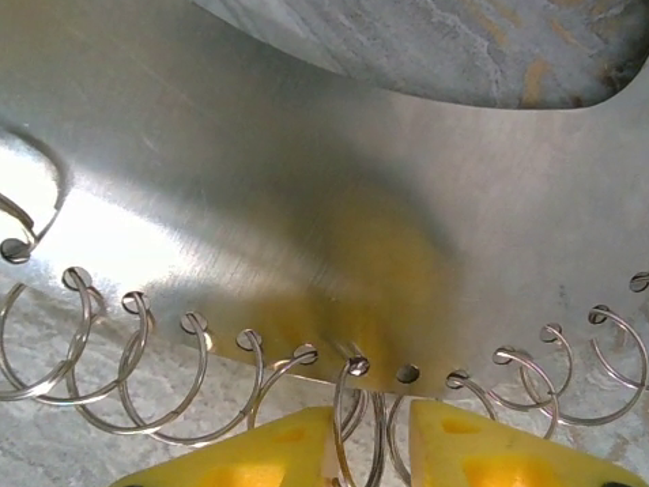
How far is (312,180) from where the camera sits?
8.7cm

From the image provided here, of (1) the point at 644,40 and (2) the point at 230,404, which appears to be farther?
(2) the point at 230,404

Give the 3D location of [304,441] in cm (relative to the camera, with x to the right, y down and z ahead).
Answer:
(-0.3, 2.8, 7.7)

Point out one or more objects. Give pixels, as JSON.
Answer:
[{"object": "keyring", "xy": [249, 388]}]

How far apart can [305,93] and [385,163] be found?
0.056 feet

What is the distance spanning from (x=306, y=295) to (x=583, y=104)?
0.057m

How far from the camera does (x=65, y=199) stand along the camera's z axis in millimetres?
85

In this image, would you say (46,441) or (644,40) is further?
(46,441)

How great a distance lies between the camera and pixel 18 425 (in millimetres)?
102

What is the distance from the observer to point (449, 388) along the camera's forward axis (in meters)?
0.099

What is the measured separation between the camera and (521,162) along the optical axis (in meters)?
0.088

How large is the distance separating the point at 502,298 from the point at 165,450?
0.232 feet

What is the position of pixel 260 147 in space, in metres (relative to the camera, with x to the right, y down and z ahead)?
(-0.010, -0.015, 0.085)

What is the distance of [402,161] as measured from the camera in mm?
87

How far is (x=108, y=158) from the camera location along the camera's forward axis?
8.5 centimetres

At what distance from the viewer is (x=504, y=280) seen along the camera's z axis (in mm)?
96

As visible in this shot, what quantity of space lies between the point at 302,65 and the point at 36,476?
91 millimetres
